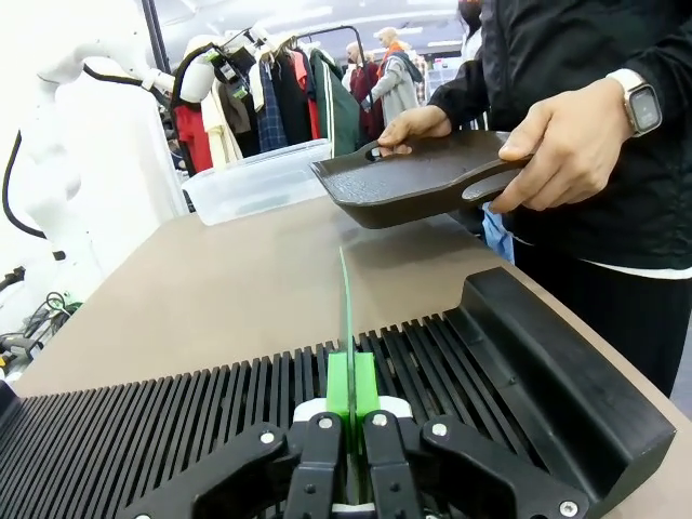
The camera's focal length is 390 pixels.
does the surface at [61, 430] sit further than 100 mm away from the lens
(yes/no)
Yes
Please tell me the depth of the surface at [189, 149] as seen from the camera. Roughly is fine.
2030 mm
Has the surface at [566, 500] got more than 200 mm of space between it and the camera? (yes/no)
No
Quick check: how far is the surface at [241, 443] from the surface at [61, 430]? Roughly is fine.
233 mm
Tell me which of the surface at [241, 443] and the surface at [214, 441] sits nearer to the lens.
The surface at [241, 443]
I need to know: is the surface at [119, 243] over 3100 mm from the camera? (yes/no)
No
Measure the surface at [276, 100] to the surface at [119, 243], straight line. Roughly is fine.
1126 mm
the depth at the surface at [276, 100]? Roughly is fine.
1805 mm
